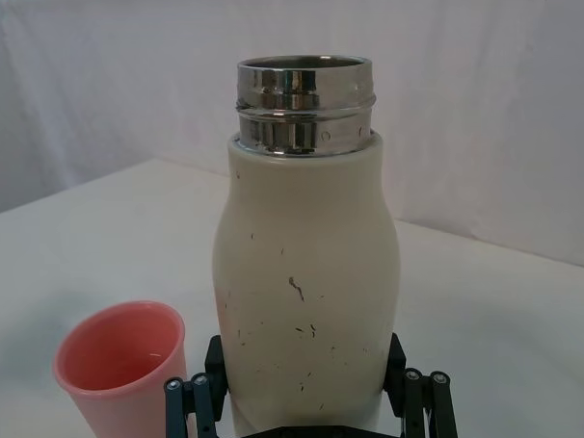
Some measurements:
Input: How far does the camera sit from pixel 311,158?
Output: Roughly 10.0 cm.
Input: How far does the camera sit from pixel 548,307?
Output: Roughly 33.8 cm.
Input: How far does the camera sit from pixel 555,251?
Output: Roughly 39.5 cm.
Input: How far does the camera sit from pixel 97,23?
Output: Roughly 64.1 cm.
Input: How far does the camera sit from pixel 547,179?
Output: Roughly 37.1 cm.
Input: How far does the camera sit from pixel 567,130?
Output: Roughly 34.6 cm.
